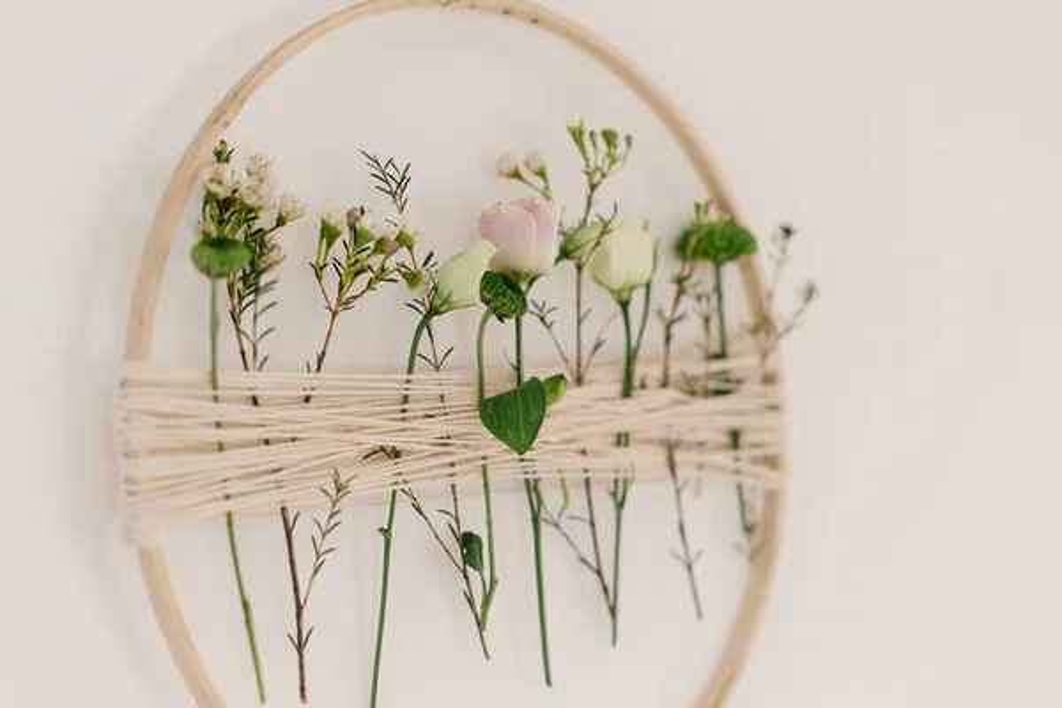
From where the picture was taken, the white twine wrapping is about 28.4 inches away.
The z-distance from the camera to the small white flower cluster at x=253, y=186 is 26.9 inches.
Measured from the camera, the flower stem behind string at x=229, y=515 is 27.2 inches away.
